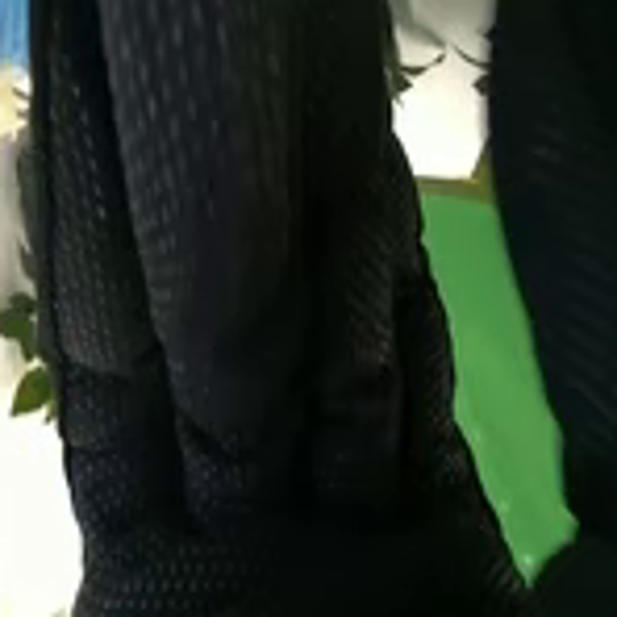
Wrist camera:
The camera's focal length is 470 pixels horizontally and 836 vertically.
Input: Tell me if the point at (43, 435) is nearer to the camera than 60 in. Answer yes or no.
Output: No
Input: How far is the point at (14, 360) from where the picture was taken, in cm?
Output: 283.4 cm
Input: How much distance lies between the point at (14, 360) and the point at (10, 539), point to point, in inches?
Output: 25.8 in
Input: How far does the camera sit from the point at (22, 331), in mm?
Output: 2773 mm
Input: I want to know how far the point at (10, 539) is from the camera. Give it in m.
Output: 2.935 m
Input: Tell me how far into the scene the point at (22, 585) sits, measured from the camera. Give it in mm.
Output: 3078 mm
